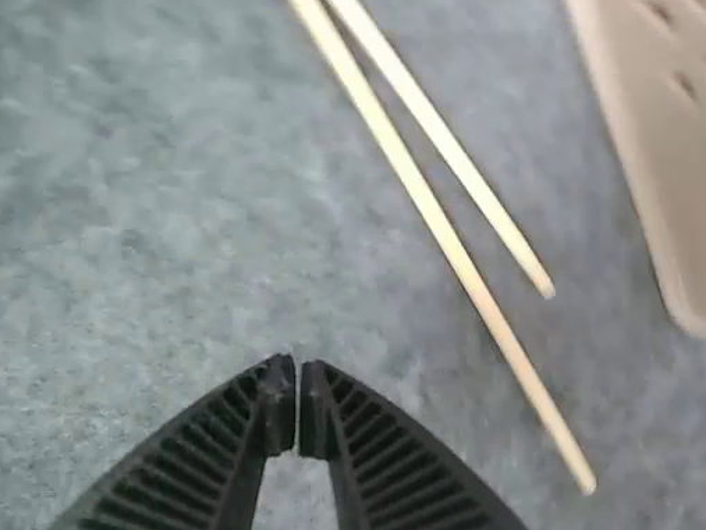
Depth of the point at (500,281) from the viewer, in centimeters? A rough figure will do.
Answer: 19 cm
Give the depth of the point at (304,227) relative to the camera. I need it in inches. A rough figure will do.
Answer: 7 in
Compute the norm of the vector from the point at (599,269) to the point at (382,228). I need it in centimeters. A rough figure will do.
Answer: 7 cm
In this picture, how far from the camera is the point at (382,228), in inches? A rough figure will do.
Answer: 7 in
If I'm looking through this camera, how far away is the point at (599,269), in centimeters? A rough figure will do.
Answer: 19 cm
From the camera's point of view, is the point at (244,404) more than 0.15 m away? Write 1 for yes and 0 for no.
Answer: 0
